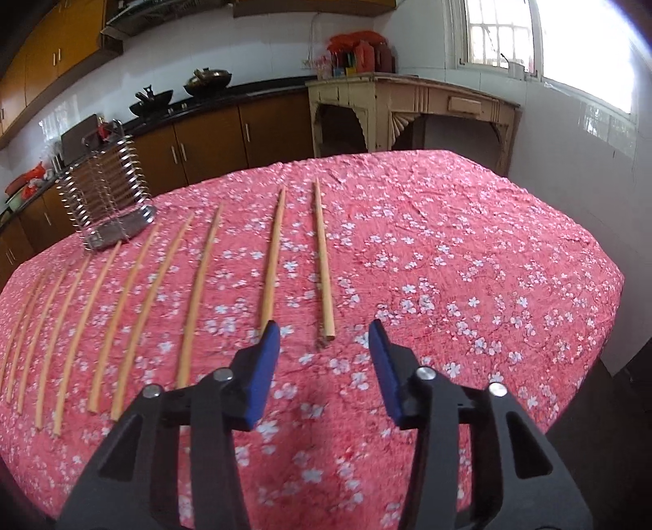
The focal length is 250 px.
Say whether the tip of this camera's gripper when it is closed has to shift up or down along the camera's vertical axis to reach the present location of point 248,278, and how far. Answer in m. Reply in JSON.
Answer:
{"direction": "up", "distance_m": 0.026}

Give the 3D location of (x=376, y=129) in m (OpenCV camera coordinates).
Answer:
(0.155, -0.415, 0.668)

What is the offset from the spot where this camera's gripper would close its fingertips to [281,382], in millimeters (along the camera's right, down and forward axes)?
(-27, 33, 7)

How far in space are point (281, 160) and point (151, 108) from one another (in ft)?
3.118

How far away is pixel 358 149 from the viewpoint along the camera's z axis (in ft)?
3.535

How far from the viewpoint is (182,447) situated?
0.099 metres

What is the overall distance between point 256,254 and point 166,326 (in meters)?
0.106

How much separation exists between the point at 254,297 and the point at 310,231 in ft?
0.318

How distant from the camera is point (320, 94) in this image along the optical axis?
0.983 metres

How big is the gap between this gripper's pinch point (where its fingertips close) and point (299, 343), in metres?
0.035

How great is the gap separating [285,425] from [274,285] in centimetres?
10.8

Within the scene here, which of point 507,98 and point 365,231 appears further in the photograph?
point 507,98

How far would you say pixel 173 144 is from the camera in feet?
3.580

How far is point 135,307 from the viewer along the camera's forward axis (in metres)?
0.180

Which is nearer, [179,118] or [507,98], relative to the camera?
[507,98]

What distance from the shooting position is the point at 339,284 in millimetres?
195

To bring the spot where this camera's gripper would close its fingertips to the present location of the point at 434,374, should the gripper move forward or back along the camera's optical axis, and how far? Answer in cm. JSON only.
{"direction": "back", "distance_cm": 5.3}

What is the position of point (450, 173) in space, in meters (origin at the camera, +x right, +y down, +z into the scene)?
(0.226, -0.166, 0.391)

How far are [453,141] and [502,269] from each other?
4.843ft

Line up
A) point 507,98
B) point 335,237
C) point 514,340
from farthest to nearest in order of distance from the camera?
point 507,98, point 335,237, point 514,340

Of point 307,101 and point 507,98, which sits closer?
point 507,98

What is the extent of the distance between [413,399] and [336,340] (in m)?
0.090

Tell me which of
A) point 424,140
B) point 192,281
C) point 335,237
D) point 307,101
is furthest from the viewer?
point 424,140

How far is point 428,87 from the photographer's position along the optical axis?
60.4 cm

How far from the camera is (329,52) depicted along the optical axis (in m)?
1.431

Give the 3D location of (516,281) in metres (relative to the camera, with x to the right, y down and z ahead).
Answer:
(0.178, 0.014, 0.183)

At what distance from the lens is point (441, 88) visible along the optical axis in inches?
24.08
